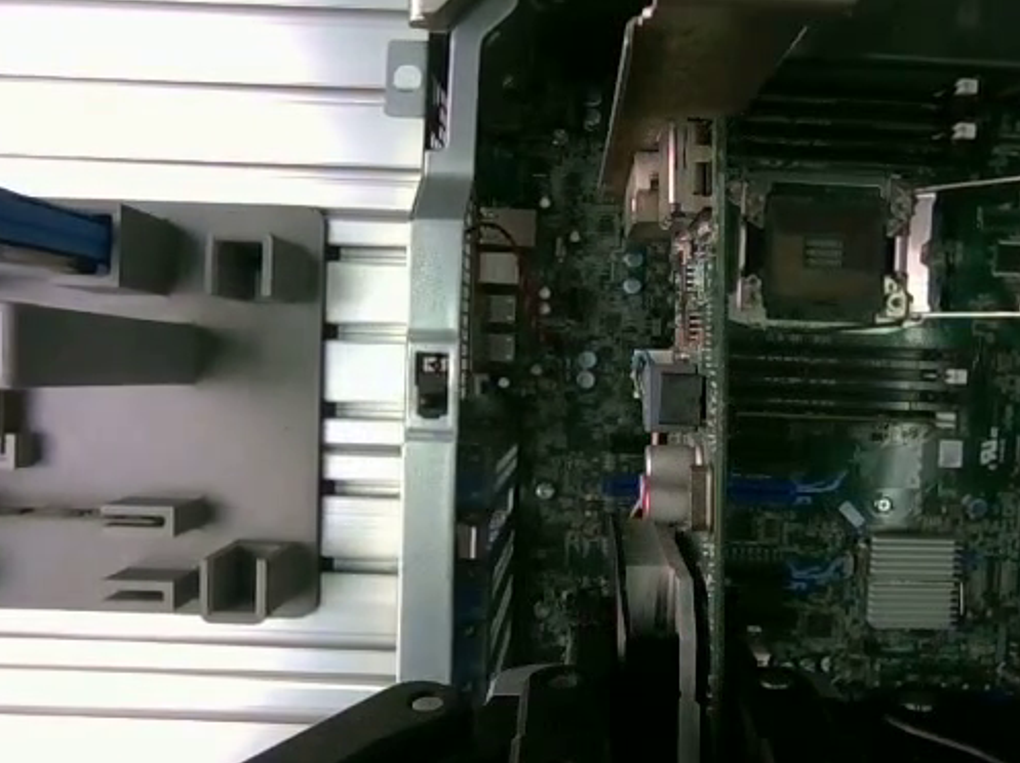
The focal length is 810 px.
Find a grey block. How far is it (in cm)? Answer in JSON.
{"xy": [9, 345], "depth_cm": 26.4}
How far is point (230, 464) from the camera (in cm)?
40.5
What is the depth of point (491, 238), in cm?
36.0
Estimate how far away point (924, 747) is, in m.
0.10
